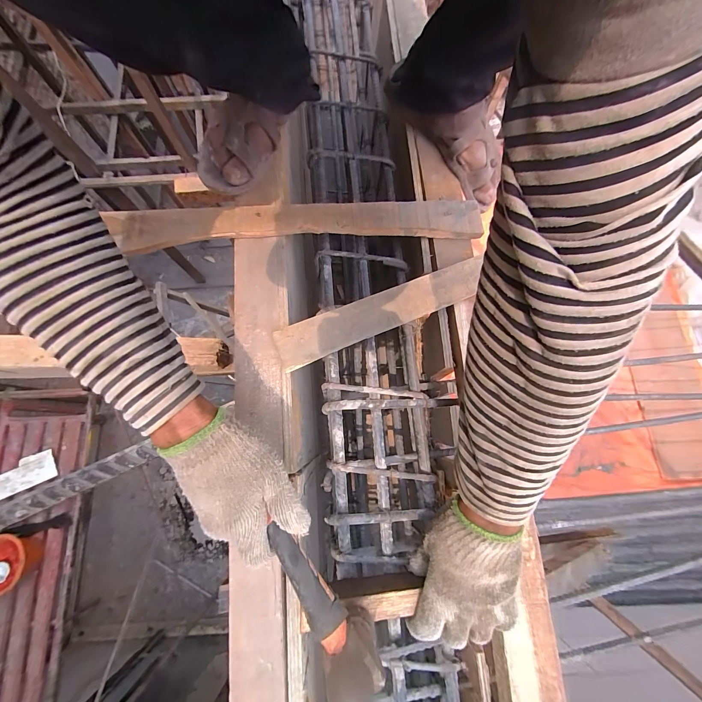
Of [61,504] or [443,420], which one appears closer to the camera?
[443,420]

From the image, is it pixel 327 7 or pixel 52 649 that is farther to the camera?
pixel 52 649

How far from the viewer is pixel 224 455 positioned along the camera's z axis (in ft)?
0.87

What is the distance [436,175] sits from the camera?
0.50 meters

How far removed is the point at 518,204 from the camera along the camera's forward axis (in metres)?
0.17

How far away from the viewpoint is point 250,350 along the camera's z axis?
41.6 cm

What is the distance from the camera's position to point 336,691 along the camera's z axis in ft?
0.74

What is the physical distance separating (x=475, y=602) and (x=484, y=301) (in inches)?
11.15

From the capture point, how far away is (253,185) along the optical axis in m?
0.47

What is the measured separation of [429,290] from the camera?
432 mm

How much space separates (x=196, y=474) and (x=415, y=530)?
1.423 feet

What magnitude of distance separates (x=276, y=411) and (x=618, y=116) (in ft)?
1.24

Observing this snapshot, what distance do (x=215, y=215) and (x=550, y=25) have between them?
410 millimetres

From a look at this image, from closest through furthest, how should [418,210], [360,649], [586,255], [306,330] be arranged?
[586,255]
[360,649]
[306,330]
[418,210]

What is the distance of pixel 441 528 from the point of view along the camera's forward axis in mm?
326

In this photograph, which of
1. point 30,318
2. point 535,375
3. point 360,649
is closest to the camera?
point 535,375

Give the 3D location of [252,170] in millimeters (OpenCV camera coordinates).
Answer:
(-138, -253, 453)

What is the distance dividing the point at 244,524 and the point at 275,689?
215mm

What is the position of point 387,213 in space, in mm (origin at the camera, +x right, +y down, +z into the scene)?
(51, -195, 459)

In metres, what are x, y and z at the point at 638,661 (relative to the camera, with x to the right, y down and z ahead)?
(0.884, 0.954, 0.994)

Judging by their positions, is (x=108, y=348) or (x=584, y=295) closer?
(x=584, y=295)

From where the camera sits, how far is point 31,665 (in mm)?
1567

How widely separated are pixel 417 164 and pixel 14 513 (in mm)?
2384
